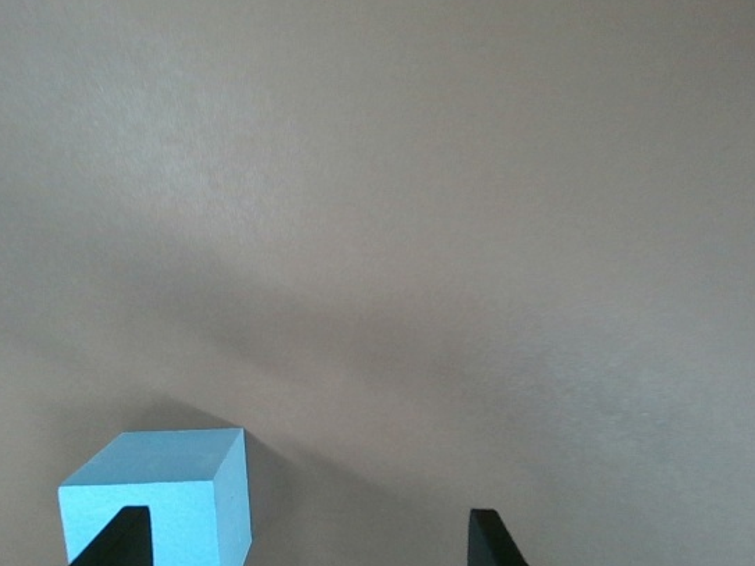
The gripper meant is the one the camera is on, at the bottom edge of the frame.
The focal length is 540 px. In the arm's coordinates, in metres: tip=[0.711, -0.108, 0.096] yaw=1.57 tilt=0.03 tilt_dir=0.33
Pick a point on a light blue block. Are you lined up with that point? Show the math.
Light blue block: at (182, 474)
Going straight down, the gripper lands at: (320, 439)
Offset right in the picture: about -0.052 m
Offset up in the picture: about 0.004 m
Picture right, in the arm's axes = (cos(yaw), sin(yaw)) = (cos(1.57), sin(1.57)) = (0.001, 1.000)
Picture up, in the arm's axes = (-sin(yaw), cos(yaw)) = (-1.000, 0.001)
Move = offset right * picture right + offset up * picture up = -0.052 * (0.001, 1.000) + 0.004 * (-1.000, 0.001) = (-0.004, -0.052) m
Goal = tip + move = (0.711, -0.108) + (-0.004, -0.052) = (0.707, -0.160) m
Length of the move = sqrt((-0.004)^2 + (-0.052)^2) = 0.052 m
Lined up (within 0.02 m)? 0.052 >= 0.02, so no
